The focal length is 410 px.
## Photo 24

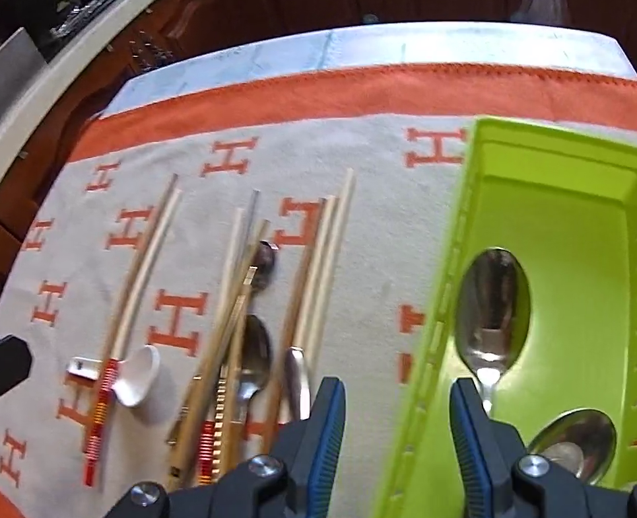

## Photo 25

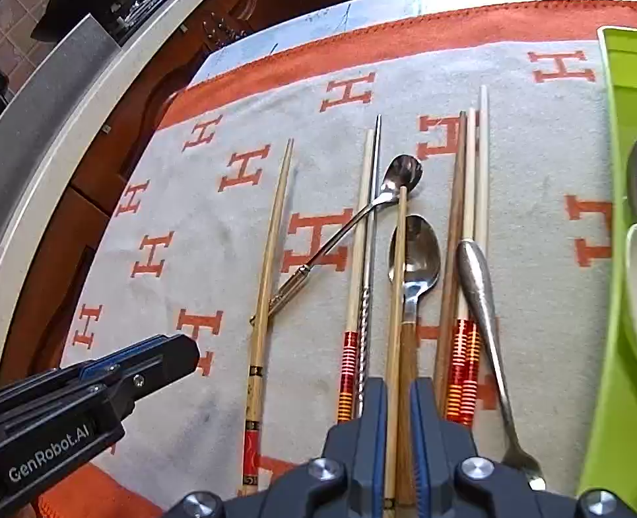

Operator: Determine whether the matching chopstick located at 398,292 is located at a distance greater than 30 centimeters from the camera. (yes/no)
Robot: No.
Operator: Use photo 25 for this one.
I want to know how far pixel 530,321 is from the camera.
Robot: Somewhere near 16.8 centimeters.
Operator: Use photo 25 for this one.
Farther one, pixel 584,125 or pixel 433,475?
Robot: My answer is pixel 584,125.
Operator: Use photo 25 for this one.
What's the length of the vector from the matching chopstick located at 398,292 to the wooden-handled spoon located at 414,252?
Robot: I'd say 2.5 centimeters.
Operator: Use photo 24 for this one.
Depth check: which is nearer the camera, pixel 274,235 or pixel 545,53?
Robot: Pixel 274,235, I think.
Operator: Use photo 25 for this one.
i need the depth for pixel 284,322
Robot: 23.8 centimeters or so.
